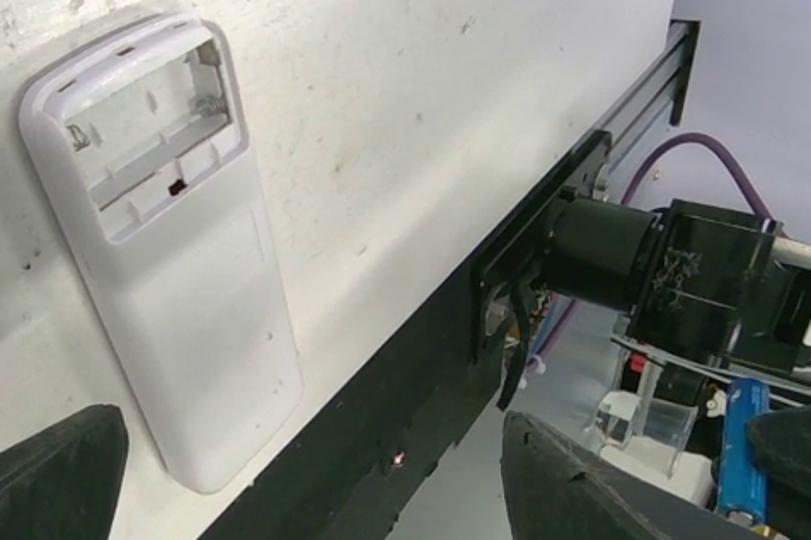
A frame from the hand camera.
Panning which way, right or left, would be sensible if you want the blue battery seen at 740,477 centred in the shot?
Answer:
right
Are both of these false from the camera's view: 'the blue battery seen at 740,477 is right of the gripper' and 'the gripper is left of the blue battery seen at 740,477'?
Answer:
no
